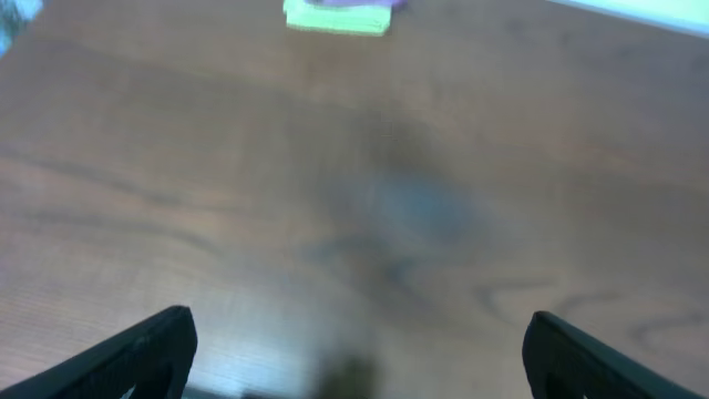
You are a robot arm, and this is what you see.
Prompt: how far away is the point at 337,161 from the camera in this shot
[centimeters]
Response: 48.1 centimeters

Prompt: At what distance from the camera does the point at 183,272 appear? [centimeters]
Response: 41.1 centimeters

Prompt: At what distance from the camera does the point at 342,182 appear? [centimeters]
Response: 47.0 centimeters

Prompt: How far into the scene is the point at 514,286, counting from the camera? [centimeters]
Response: 43.7 centimeters

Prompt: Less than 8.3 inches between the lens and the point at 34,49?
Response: No

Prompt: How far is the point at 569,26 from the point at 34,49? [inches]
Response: 33.2 inches

